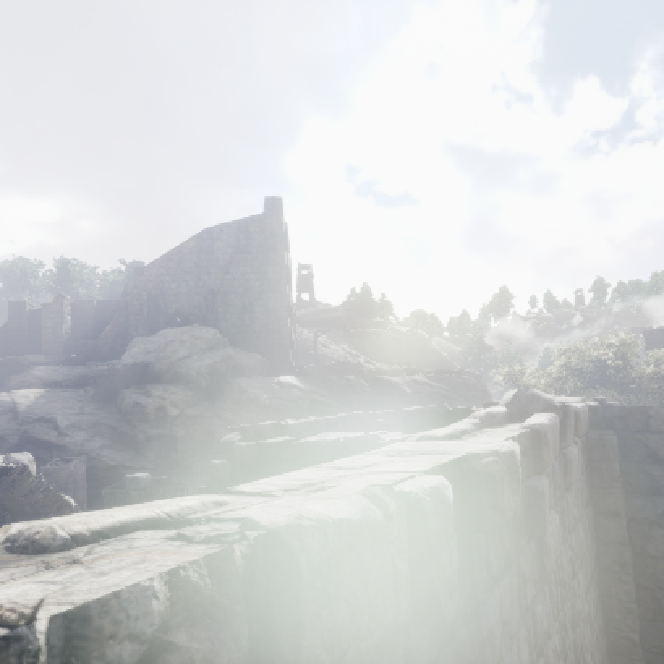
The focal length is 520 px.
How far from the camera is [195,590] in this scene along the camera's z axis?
3.28 ft

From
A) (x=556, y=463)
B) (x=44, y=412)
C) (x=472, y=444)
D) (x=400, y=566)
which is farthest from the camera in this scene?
(x=44, y=412)

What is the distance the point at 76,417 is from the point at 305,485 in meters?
29.6

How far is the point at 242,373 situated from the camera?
104ft

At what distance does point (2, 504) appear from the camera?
9668mm

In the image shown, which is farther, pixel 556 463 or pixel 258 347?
pixel 258 347

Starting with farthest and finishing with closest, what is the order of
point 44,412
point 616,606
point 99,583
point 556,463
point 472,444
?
point 44,412 → point 616,606 → point 556,463 → point 472,444 → point 99,583

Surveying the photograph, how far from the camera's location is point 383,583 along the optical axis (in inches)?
52.8

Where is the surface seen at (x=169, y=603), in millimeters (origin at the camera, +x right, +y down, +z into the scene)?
(-295, 503, 949)

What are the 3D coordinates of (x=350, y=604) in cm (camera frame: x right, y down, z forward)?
(5, 68, 123)

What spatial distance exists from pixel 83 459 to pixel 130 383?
6.77 metres

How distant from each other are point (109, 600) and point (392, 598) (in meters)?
0.80

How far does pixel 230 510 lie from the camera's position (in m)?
1.51

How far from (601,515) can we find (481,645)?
4.85 meters

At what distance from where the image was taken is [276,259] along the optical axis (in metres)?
38.5

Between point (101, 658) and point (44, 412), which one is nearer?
point (101, 658)

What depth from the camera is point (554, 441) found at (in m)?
3.86

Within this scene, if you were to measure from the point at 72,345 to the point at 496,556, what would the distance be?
3906 cm

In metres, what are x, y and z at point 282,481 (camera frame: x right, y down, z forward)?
(-0.18, 0.59, 2.00)

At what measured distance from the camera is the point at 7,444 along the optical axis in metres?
26.6

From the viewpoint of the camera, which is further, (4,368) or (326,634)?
(4,368)

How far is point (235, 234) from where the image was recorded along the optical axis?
3888 cm

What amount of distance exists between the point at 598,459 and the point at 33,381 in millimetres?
33658
